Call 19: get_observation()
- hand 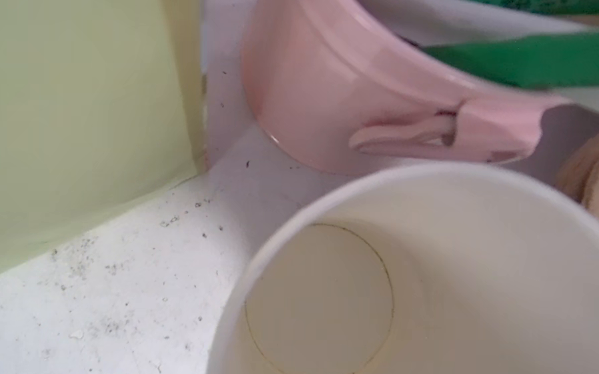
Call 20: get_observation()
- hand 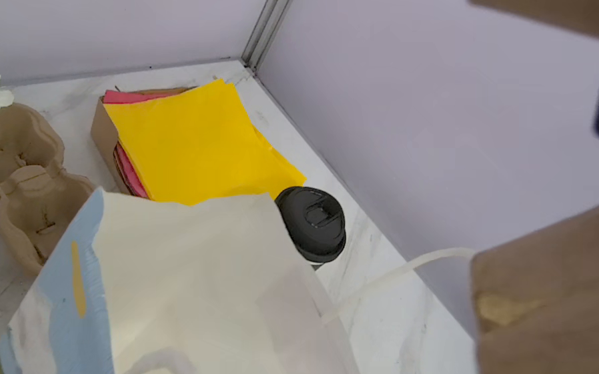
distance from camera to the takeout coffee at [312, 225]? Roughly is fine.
48 cm
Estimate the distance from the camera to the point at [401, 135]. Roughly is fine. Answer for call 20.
77 cm
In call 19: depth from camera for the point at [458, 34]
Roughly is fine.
10 cm
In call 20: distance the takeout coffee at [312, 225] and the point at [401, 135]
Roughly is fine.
35 cm
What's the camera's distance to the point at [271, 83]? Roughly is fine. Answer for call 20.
91 cm
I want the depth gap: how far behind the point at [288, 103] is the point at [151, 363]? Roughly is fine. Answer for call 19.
3 cm
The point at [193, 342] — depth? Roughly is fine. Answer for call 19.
18 cm
